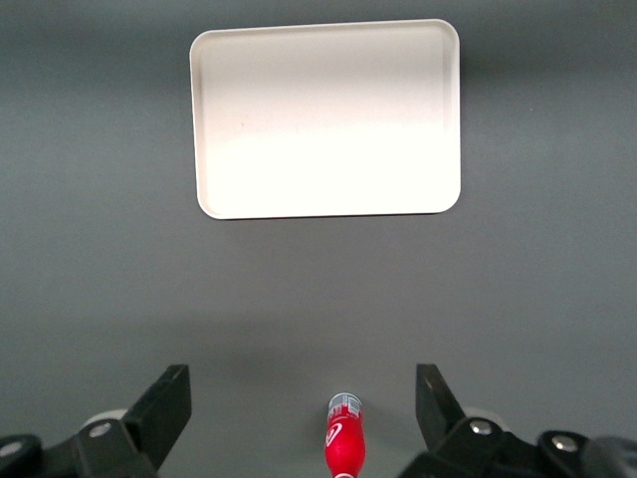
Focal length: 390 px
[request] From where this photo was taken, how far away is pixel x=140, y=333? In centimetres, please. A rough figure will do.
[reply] Approx. 59 cm
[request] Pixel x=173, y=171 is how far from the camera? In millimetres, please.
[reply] Approx. 562 mm
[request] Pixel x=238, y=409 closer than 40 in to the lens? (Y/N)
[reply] Y
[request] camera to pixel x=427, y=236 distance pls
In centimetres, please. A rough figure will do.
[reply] Approx. 56 cm
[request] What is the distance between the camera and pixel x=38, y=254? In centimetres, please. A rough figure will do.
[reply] Approx. 58 cm
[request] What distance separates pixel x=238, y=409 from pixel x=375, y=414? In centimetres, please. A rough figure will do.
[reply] Approx. 21 cm
